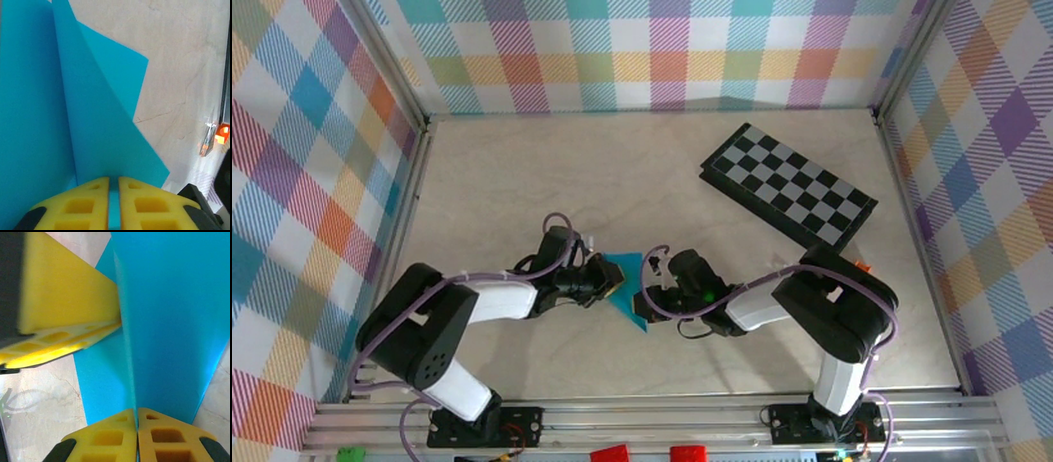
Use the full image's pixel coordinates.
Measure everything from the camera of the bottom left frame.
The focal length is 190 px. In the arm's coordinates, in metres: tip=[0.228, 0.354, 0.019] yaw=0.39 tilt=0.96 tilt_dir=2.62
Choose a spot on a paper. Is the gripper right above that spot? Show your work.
Paper: pixel (184, 318)
Spot straight below the gripper: (147, 417)
Offset right in the image ≈ 0.027 m
Offset up in the image ≈ 0.047 m
Image right, in the arm's axes = (cos(yaw), sin(yaw)) = (cos(0.39), sin(0.39)) = (0.925, 0.380)
Image up, in the arm's axes = (-sin(yaw), cos(yaw)) = (-0.380, 0.925)
Move = offset right × image right + offset up × image up = 0.027 × (0.925, 0.380) + 0.047 × (-0.380, 0.925) = (0.007, 0.054) m
Target = tip + move = (0.228, 0.354) + (0.007, 0.054) = (0.235, 0.408) m
Length of the move = √(0.007² + 0.054²) = 0.054 m
Lined up (within 0.02 m)? 0.054 ≥ 0.02, so no
